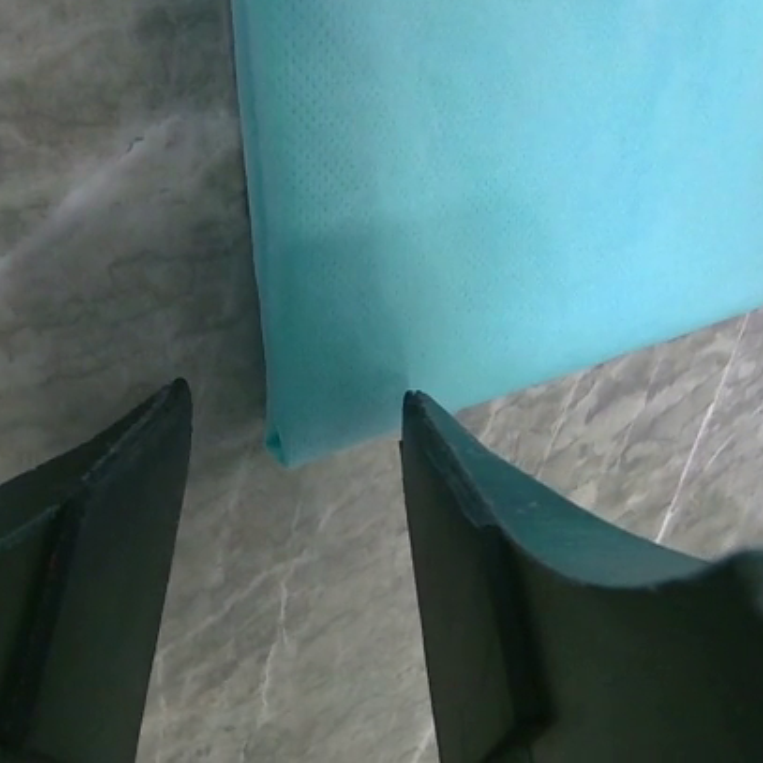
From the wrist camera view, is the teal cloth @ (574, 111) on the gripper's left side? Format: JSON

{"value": false}

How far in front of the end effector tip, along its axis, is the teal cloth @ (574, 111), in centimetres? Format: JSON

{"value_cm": 6}

